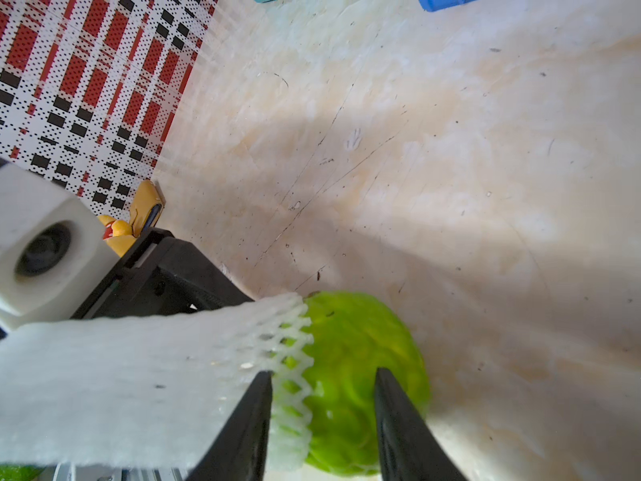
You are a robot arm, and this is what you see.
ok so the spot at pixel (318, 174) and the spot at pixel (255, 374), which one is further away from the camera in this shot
spot at pixel (318, 174)
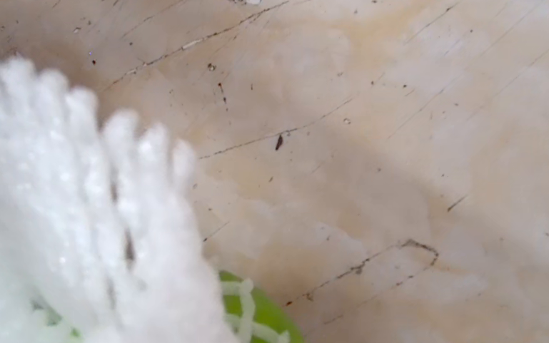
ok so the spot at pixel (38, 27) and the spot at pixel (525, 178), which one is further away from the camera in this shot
spot at pixel (38, 27)
